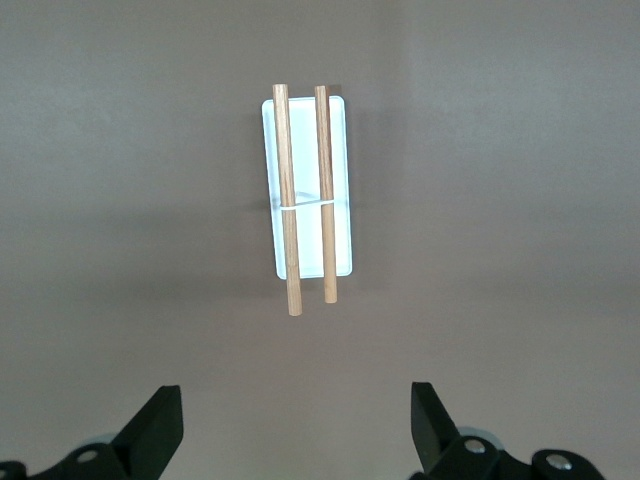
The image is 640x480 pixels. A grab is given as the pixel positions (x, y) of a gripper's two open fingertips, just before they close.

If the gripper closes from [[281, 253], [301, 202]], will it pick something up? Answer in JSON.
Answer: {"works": false, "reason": "finger_hits_object"}

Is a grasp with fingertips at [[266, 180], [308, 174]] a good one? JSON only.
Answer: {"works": true}

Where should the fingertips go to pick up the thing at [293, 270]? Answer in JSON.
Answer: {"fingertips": [[263, 203], [315, 189]]}

